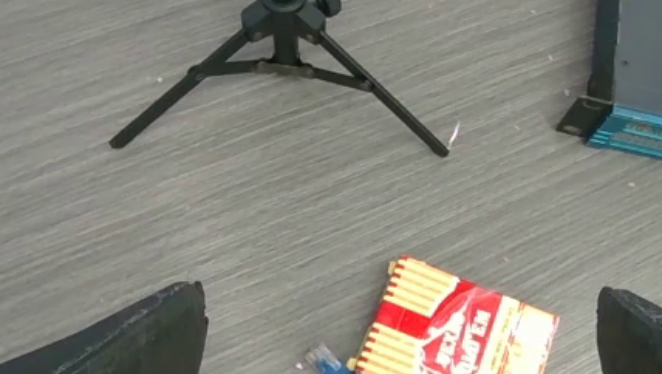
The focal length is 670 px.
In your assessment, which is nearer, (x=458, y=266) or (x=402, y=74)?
(x=458, y=266)

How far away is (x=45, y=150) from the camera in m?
0.387

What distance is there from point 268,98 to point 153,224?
0.099 meters

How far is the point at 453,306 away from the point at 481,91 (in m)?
0.144

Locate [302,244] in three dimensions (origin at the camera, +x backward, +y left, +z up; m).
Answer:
(-0.371, 0.015, -0.032)

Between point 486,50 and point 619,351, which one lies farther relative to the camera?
point 486,50

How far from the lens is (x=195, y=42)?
416mm

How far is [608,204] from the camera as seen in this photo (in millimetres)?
384

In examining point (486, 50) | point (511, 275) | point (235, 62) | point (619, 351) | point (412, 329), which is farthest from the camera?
point (486, 50)

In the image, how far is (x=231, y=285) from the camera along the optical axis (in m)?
0.361

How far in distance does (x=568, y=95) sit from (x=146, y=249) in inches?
10.55

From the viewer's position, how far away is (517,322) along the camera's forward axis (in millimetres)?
336

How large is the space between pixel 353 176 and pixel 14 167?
0.602 feet

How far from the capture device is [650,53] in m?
0.374

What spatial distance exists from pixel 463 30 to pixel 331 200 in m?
0.145

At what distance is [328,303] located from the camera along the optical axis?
35.8 cm

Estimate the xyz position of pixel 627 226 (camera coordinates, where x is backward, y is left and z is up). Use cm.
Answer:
(-38.0, -17.7, -2.3)

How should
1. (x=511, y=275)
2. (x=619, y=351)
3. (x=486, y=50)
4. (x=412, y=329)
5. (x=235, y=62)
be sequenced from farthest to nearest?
(x=486, y=50)
(x=235, y=62)
(x=511, y=275)
(x=412, y=329)
(x=619, y=351)

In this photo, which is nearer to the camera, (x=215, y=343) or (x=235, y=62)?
(x=215, y=343)

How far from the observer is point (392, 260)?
1.209 ft

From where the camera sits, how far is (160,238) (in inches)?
14.57

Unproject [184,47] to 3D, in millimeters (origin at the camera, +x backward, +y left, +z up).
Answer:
(-414, 85, 83)

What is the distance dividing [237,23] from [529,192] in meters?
0.205
